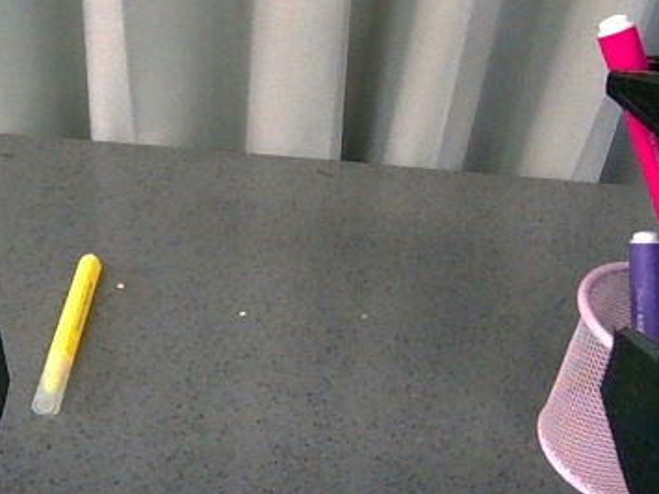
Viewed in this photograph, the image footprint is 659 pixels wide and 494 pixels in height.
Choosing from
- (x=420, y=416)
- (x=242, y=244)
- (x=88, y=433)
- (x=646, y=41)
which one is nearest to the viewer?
(x=88, y=433)

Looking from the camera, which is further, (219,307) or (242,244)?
(242,244)

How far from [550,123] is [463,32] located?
13.1cm

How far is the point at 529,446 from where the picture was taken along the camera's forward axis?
42.8 centimetres

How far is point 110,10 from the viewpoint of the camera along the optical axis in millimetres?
579

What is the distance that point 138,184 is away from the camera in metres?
0.609

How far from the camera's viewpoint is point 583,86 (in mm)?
646

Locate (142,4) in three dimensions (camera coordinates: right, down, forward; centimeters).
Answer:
(-15.1, -19.6, 57.6)

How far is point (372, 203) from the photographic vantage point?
2.055ft

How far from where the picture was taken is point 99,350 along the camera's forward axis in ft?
1.451

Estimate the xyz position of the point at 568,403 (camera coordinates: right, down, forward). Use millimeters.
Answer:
(120, 79, 402)

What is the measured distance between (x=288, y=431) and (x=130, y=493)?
92 millimetres

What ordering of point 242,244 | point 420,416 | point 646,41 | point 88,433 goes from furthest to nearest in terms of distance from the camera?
1. point 646,41
2. point 242,244
3. point 420,416
4. point 88,433

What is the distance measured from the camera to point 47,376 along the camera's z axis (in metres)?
0.408

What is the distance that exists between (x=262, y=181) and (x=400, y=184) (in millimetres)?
120

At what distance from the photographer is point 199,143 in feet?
2.245

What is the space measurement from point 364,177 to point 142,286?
246mm

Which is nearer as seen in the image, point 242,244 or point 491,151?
point 242,244

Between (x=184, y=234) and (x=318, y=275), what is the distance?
0.353 feet

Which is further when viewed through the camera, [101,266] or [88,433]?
[101,266]

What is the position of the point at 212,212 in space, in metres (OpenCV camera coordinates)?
(-0.094, -0.027, 0.586)

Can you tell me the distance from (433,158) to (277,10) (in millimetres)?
195

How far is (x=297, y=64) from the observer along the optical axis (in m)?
0.617
